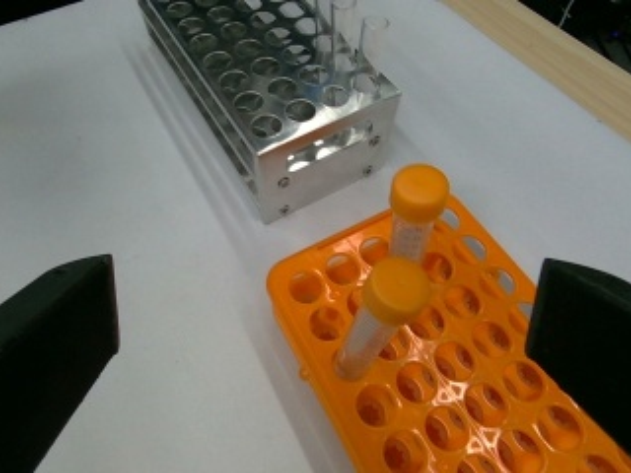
The spot at (373, 24): less than 37 centimetres from camera? Write 1 for yes and 0 for no. 1
Determine whether the spot at (284, 365) is located at a distance greater than 47 centimetres from the camera. Write 1 for yes and 0 for no. 0
Tell me which of the spot at (247, 410) and the spot at (342, 188) sits nearer to the lens. The spot at (247, 410).
